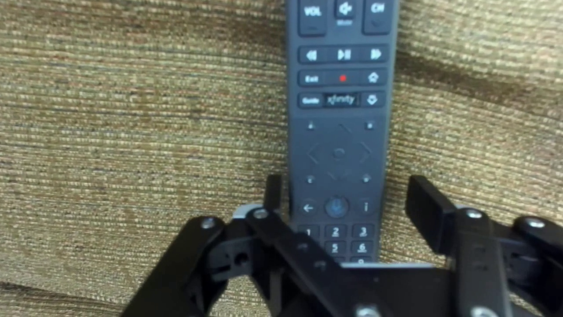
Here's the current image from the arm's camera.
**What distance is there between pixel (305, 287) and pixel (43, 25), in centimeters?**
The distance from pixel (305, 287) to pixel (43, 25) is 16 centimeters.

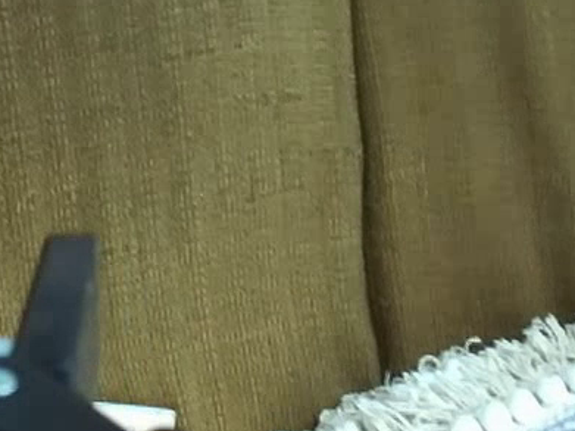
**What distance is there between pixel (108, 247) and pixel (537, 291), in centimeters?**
The distance from pixel (108, 247) to pixel (537, 291) is 28 centimeters.

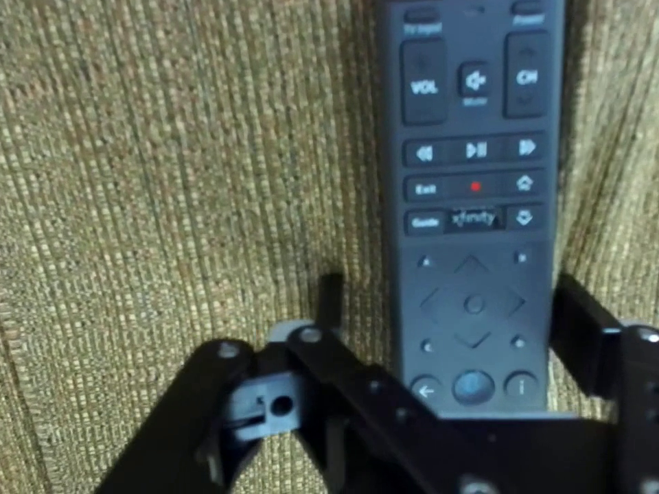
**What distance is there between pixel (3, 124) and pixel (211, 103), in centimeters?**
The distance from pixel (3, 124) to pixel (211, 103) is 6 centimeters.

